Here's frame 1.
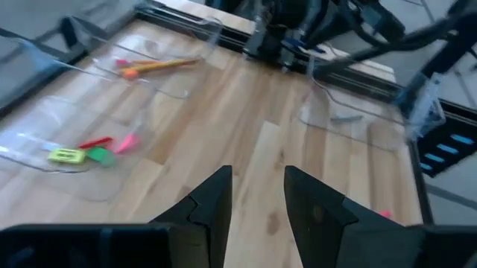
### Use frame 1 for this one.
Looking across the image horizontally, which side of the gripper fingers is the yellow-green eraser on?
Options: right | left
left

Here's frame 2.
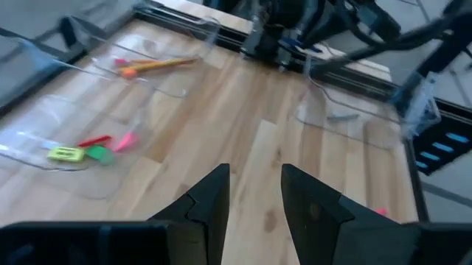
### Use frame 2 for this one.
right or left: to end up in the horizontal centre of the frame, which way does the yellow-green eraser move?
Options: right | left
right

